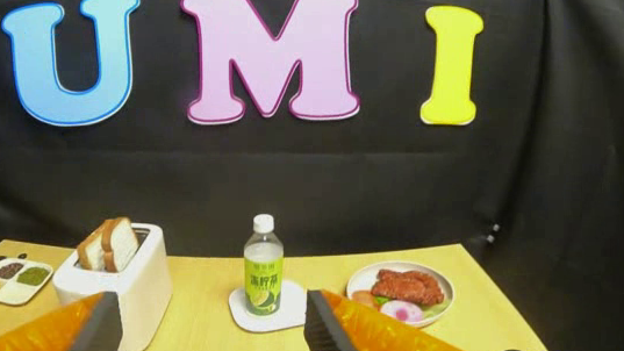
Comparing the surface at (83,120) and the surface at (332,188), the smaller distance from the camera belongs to the surface at (83,120).
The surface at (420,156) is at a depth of 35in.
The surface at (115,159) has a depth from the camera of 29in.
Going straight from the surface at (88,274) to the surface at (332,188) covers 22in.
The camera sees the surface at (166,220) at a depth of 32in.
